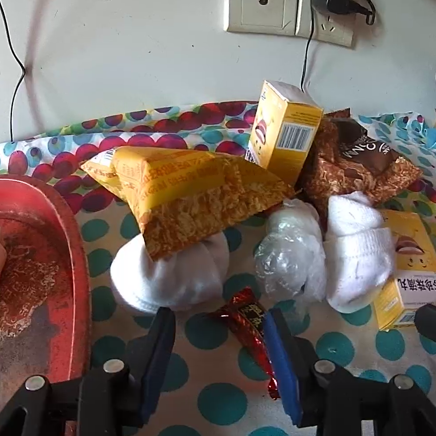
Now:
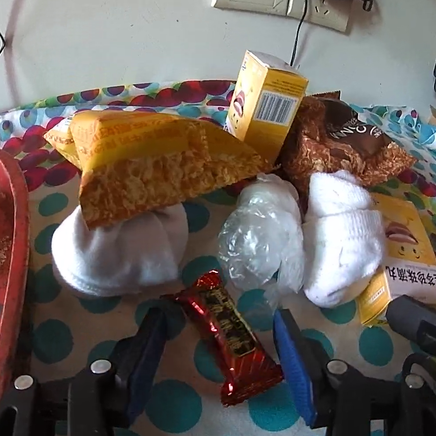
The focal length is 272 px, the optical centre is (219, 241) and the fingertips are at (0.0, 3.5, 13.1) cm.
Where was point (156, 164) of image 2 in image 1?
[200, 199]
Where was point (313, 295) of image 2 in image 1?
[335, 303]
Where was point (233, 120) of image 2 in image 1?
[256, 146]
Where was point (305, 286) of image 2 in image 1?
[328, 296]
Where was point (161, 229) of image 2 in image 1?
[207, 254]
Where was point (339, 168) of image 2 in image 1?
[353, 187]
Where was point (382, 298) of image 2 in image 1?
[397, 306]
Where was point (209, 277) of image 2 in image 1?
[243, 292]
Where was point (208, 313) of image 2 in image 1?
[250, 325]
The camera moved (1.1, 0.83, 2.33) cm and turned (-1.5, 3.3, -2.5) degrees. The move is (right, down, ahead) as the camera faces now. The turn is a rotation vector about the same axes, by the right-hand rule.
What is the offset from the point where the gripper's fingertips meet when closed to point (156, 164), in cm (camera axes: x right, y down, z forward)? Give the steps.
In image 1: (200, 199)
Lens distortion: too large to triangulate
Depth by eye ≈ 11.1 cm
Right of the camera ≈ -2.7 cm
Down from the camera ≈ -3.3 cm
From the fingertips = (right, down, depth) − fingertips = (-2.7, -3.3, 11.1) − (0.0, 3.5, 13.1) = (-2.7, -6.8, -2.0) cm
Between the fingers? no
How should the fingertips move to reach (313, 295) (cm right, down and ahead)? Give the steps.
In image 1: (335, 303)
Lens distortion: too large to triangulate
Depth by eye ≈ 12.6 cm
Right of the camera ≈ 4.7 cm
Down from the camera ≈ 2.7 cm
From the fingertips = (right, down, depth) − fingertips = (4.7, 2.7, 12.6) − (0.0, 3.5, 13.1) = (4.7, -0.8, -0.5) cm
Between the fingers? maybe
